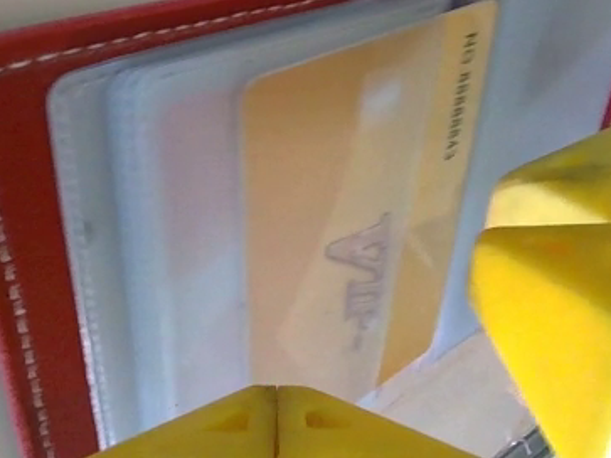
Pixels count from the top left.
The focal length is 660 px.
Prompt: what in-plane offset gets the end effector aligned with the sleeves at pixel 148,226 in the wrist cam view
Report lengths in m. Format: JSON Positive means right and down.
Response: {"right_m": -0.017, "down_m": -0.028}

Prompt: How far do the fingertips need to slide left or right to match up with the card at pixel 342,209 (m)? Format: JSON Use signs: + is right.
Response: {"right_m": 0.011}

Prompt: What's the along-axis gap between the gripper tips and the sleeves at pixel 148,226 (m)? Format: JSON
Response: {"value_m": 0.006}

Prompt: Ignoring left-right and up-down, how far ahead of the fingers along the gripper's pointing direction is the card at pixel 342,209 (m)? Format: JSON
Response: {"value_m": 0.028}

